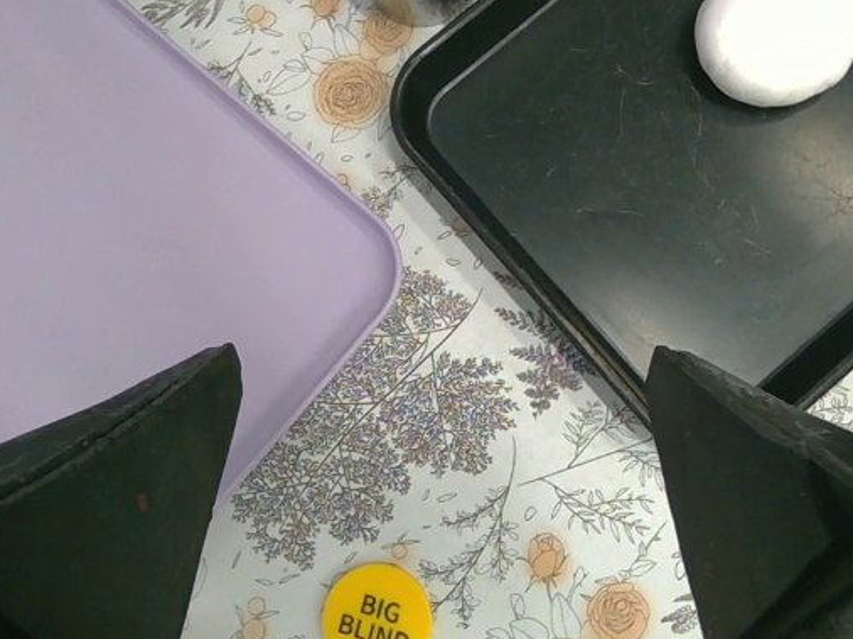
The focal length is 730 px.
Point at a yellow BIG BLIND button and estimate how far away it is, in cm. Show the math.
Location: (376, 616)
Edges: (322, 617), (432, 617)
Apparent span = 432 − 322 = 110 px
Real span ≈ 5.0 cm
Distance from the camera = focal length × real span ÷ apparent span = 730 × 5.0 ÷ 110 = 33.2 cm
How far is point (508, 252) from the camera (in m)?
0.331
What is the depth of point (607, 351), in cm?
33.3
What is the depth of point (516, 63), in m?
0.372
